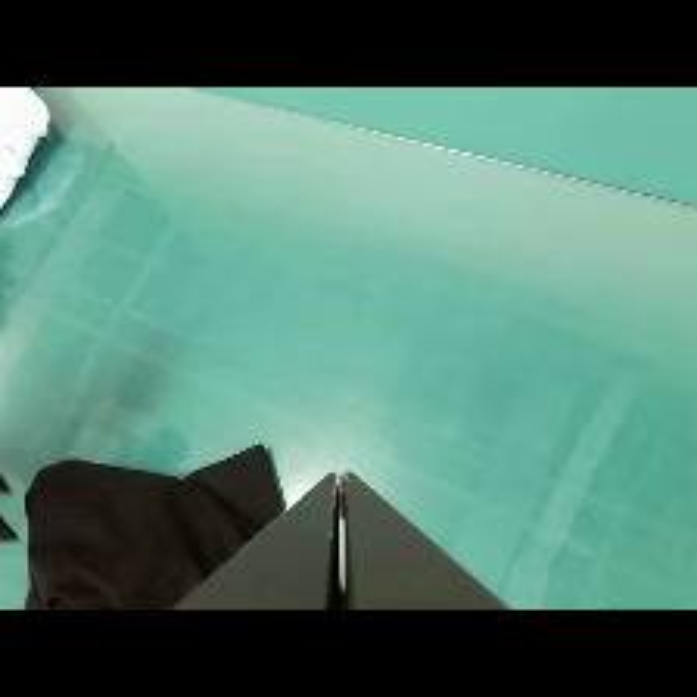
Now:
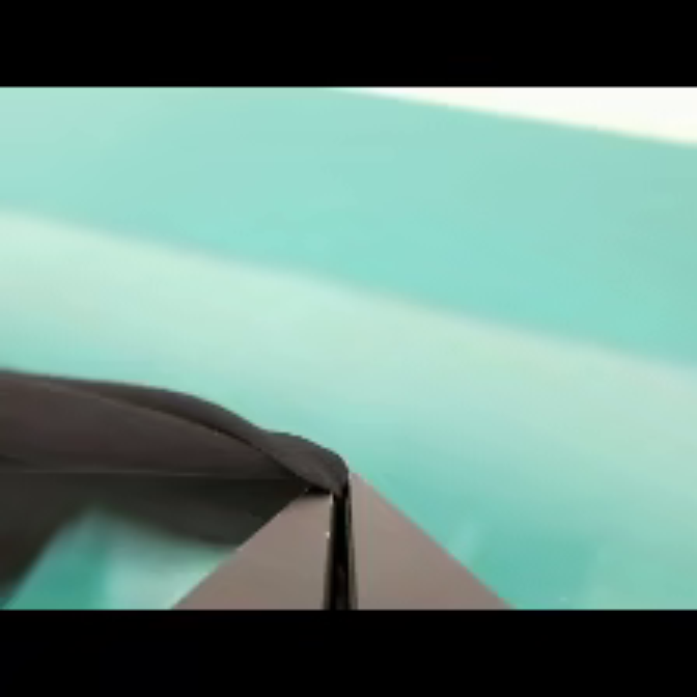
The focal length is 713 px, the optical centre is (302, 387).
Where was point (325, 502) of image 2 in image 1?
on the gripper
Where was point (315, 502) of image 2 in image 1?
on the gripper
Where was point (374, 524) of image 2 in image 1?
on the gripper
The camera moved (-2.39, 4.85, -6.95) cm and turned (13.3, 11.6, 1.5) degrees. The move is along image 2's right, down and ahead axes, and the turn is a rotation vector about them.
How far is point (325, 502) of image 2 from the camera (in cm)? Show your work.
Match in image 1: it moves with the camera, so can't triangulate
Depth by eye ≈ 14.6 cm
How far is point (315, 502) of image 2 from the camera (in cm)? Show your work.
Match in image 1: it moves with the camera, so can't triangulate
Depth by eye ≈ 14.7 cm
